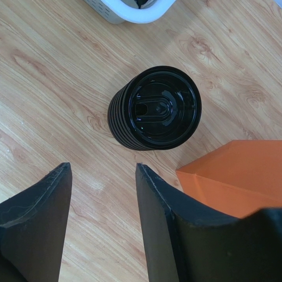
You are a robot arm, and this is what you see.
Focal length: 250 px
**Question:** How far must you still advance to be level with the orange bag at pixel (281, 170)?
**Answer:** 0.045 meters.

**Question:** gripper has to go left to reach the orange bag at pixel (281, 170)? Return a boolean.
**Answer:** False

